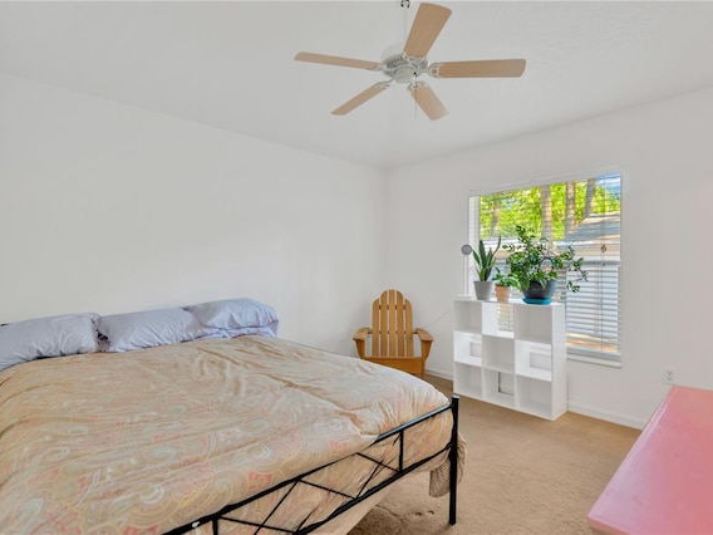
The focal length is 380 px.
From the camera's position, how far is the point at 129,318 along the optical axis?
8.81 ft

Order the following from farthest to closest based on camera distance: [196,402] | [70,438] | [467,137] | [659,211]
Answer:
[467,137] > [659,211] > [196,402] > [70,438]

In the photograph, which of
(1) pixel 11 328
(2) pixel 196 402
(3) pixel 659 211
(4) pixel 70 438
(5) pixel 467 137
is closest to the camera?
(4) pixel 70 438

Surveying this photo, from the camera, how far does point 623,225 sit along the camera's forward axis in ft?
9.88

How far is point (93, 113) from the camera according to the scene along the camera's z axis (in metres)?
2.81

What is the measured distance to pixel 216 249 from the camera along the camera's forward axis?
3456 millimetres

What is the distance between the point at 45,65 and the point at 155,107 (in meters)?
0.70

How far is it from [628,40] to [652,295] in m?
1.83

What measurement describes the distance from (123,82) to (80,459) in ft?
8.23

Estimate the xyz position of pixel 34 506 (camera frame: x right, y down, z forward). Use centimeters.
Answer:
(-78, 58, 92)

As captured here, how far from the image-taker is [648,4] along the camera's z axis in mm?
1817

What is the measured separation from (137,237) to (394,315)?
2593 millimetres

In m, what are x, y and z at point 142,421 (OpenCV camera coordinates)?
(-0.79, 0.57, 1.40)

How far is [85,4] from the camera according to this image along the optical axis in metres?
1.88

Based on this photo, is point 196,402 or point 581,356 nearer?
point 196,402

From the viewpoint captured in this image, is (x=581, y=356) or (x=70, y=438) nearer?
(x=70, y=438)

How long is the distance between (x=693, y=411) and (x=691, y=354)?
2.01 metres

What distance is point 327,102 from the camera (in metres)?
2.92

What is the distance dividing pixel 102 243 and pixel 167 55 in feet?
4.77

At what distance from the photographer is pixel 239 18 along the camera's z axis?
6.44 ft

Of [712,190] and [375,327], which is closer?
[712,190]

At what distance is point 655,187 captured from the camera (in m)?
2.85

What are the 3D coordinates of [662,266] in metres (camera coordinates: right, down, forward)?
(2.31, 0.00, 2.83)
